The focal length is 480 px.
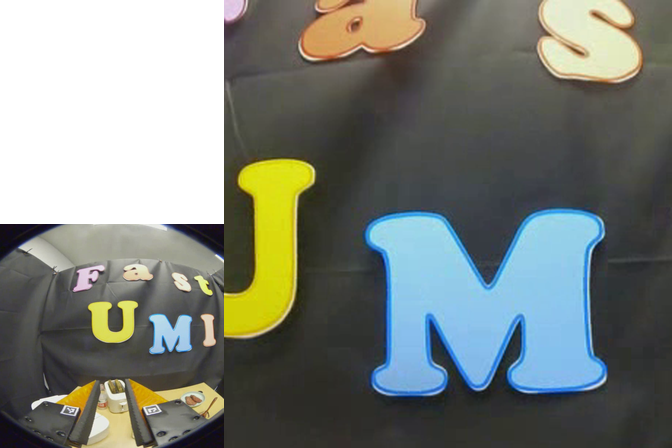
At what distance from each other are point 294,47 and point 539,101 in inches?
18.44

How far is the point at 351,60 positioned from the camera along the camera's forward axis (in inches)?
30.33

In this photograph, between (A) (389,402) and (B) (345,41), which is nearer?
(A) (389,402)

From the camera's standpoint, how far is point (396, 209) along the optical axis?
27.57 inches

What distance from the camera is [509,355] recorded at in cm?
64.2

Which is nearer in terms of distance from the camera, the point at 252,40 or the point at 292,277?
the point at 292,277

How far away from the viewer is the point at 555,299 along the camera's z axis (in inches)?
25.53

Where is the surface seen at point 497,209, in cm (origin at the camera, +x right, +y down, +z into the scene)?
(7.2, -2.5, 68.7)

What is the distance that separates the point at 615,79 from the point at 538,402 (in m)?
0.604

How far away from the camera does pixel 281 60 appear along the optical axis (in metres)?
0.789

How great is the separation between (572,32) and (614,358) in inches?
24.88

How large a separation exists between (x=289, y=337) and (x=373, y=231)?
228mm

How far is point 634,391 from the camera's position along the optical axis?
60.4 cm

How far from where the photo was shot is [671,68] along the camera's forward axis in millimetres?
724

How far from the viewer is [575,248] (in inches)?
26.10

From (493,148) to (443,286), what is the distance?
0.819 feet

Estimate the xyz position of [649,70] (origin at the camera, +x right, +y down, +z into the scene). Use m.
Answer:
(0.338, -0.315, 0.727)

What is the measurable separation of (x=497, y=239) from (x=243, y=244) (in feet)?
1.336

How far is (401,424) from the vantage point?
2.072 feet

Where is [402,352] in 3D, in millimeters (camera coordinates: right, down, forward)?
(-69, 208, 653)

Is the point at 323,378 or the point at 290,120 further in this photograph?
the point at 290,120
